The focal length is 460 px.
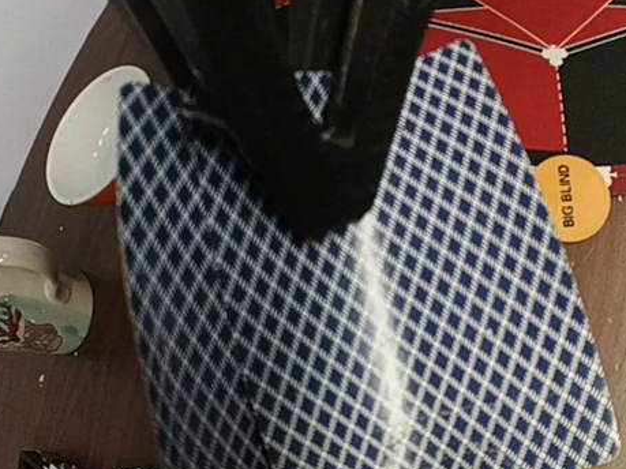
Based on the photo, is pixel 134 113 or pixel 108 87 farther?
pixel 108 87

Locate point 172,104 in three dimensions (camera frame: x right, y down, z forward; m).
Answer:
(-0.024, -0.022, 0.074)

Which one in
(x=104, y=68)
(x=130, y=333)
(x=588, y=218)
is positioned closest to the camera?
(x=588, y=218)

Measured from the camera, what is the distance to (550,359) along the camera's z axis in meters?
0.068

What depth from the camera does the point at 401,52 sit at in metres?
0.067

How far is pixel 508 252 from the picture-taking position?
73 mm

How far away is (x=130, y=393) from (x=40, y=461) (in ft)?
0.341

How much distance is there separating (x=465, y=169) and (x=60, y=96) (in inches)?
20.98

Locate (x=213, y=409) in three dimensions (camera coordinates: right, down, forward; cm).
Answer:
(-1.6, 2.8, 6.9)

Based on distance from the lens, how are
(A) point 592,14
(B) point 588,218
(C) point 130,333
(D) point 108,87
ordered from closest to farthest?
1. (B) point 588,218
2. (A) point 592,14
3. (C) point 130,333
4. (D) point 108,87

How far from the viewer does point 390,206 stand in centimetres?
7.7

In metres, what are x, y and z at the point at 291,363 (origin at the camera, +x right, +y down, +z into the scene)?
(-0.004, 0.021, 0.072)

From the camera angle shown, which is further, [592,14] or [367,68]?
[592,14]

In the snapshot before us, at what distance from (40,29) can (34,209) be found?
0.218 meters

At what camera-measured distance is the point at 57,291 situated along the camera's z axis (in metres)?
0.301

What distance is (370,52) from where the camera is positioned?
2.68 inches

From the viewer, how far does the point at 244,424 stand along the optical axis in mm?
69

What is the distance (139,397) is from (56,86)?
1.286 feet

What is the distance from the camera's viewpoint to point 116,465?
0.287 metres

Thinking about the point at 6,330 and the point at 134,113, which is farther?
the point at 6,330

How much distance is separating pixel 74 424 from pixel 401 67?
368 mm

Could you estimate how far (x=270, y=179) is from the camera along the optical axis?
0.229 feet

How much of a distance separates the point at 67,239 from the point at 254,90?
386 mm
